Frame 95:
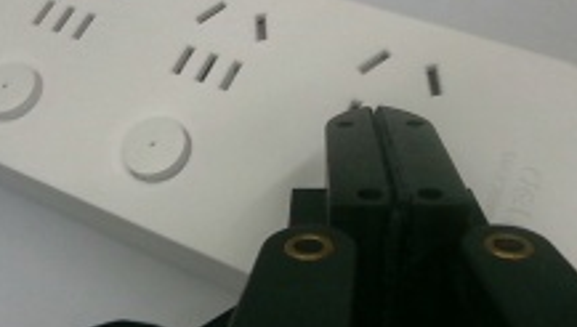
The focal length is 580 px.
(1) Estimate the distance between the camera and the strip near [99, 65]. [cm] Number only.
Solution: 14.4
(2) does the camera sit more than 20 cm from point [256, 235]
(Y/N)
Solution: N
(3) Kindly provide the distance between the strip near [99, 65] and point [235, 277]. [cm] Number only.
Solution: 6.2
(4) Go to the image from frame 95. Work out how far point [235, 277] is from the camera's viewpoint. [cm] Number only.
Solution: 12.4
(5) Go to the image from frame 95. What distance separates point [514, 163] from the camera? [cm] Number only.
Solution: 11.7
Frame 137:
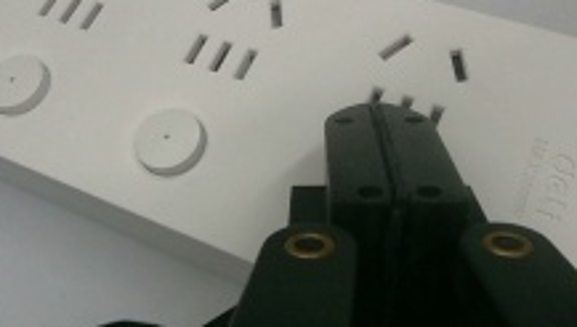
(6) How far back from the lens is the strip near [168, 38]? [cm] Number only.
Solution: 13.7
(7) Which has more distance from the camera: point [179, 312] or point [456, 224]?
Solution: point [179, 312]
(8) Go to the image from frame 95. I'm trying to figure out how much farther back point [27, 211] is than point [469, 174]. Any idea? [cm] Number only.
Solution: 4.8
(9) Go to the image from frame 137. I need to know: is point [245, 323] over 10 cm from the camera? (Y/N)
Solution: N
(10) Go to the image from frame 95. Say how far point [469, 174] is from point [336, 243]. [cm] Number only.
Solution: 5.1
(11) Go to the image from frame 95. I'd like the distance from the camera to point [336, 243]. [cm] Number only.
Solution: 7.7
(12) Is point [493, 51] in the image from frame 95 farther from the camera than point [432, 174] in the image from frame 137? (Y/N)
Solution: Y
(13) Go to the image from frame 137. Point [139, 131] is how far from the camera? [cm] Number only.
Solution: 12.4
